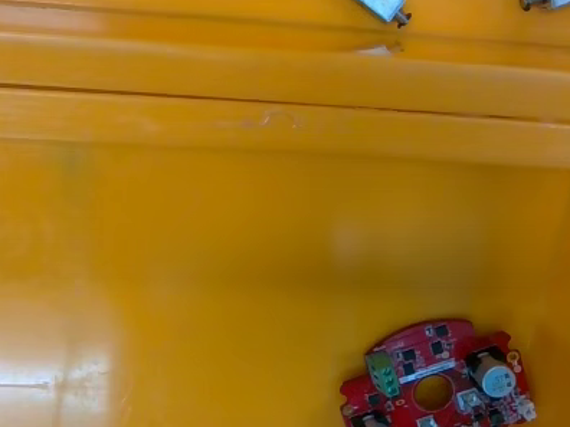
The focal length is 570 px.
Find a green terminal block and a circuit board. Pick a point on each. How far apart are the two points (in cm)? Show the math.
Green terminal block: at (380, 367), depth: about 26.3 cm
Circuit board: at (458, 401), depth: about 27.4 cm
Gap in the image plane: about 4.6 cm
Depth gap = 27.4 - 26.3 = 1.1 cm
Total distance = sqrt(gap in the image plane^2 + depth gap^2) = sqrt(4.6^2 + 1.1^2) = 4.7 cm
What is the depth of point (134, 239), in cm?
24.8
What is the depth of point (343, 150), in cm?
17.2
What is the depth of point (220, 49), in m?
0.161
